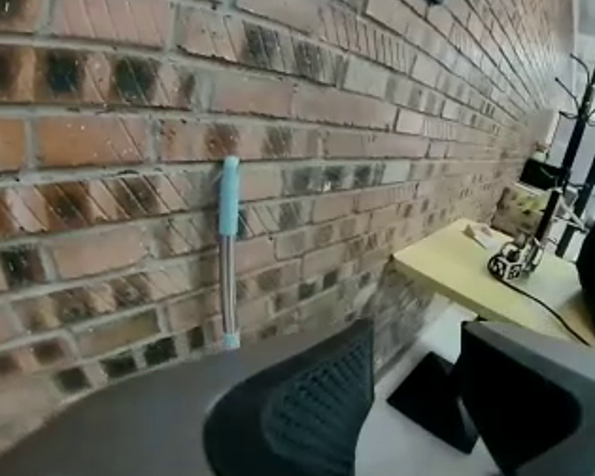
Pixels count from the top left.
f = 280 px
<question>Is the spot at pixel (x=380, y=397) out past 0.6 m from the camera?
1. Yes
2. No</question>
<answer>1.</answer>
<question>State how much farther from the camera the spot at pixel (x=274, y=184) is than the spot at pixel (x=165, y=167).
1. 0.29 m
2. 0.17 m
3. 0.49 m
4. 0.10 m</question>
<answer>4.</answer>
<question>Distance from camera to the spot at pixel (x=376, y=442): does it exceed 2 m?
1. Yes
2. No</question>
<answer>2.</answer>
<question>Quick one: depth of the spot at pixel (x=476, y=23)?
1. 1.93 m
2. 1.00 m
3. 0.52 m
4. 0.27 m</question>
<answer>3.</answer>
<question>What distance is the spot at pixel (x=227, y=259) from the camera at?
1. 0.42 m
2. 0.84 m</question>
<answer>1.</answer>
